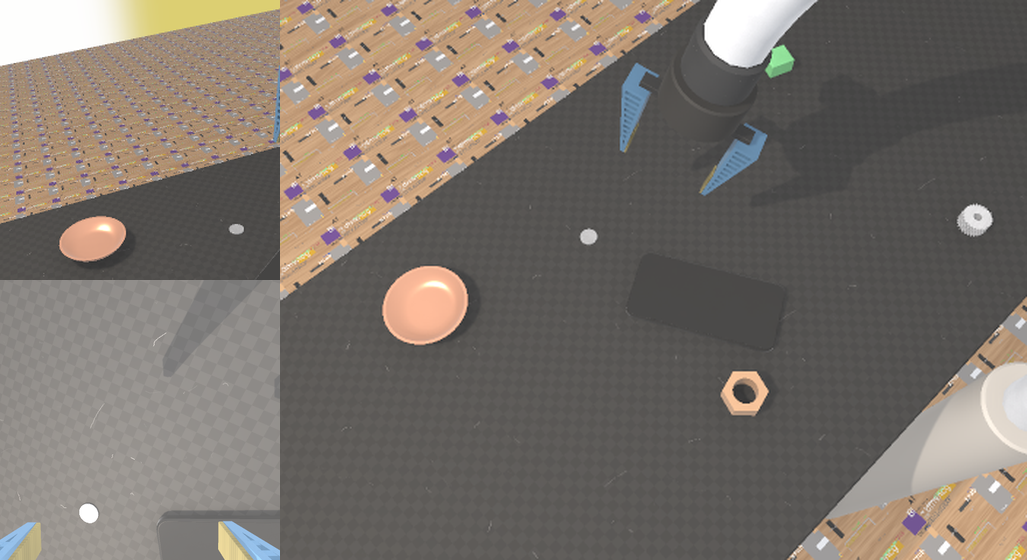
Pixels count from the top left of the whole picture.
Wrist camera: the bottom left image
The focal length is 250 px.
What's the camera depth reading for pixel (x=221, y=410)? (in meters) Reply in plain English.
Depth: 0.195 meters.
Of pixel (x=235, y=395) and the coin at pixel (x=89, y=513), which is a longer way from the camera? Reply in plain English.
The coin at pixel (x=89, y=513) sits farther back.
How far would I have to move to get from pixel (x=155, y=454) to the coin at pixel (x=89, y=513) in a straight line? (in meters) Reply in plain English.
The distance is about 0.086 meters.
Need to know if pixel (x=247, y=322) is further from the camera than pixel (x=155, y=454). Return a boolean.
False
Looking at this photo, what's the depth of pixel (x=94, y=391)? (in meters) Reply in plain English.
Approximately 0.214 meters.
